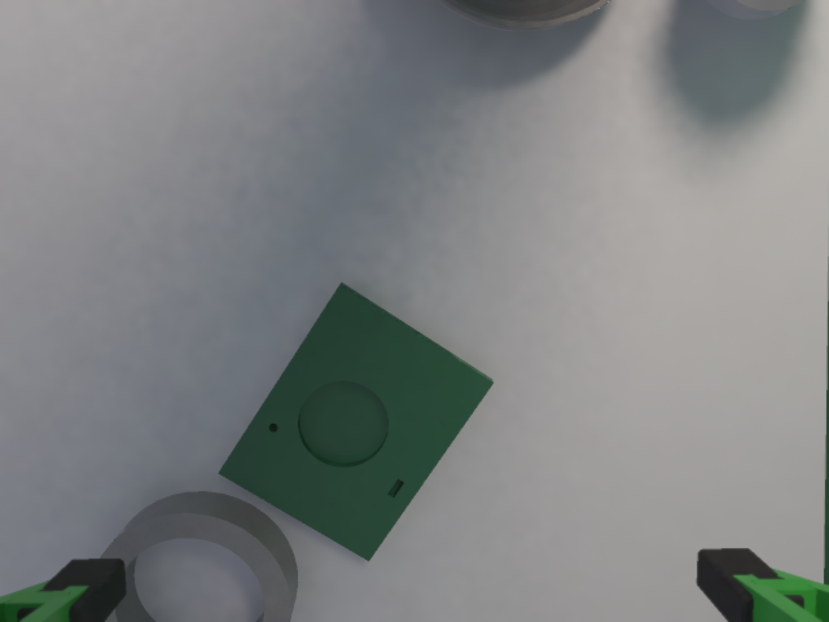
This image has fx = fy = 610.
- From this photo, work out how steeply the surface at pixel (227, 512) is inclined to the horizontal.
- 90 deg.
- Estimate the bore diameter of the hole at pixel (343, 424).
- 1.8 inches.
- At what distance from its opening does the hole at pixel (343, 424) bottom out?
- 0.2 inches.
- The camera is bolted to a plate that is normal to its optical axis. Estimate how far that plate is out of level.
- 10 deg.
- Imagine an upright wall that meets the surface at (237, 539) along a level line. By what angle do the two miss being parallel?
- 90 deg.
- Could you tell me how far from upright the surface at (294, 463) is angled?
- 90 deg.
